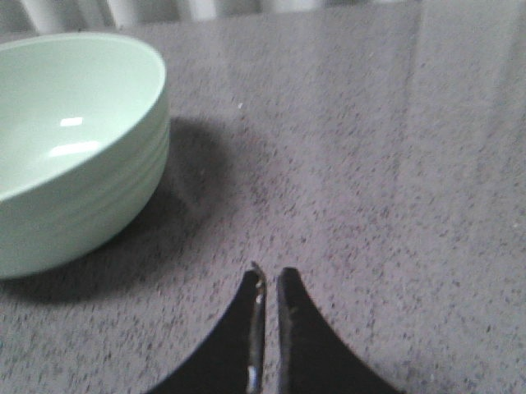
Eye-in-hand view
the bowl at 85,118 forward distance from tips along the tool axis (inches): 9.2
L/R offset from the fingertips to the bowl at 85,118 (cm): 14.5 to the left
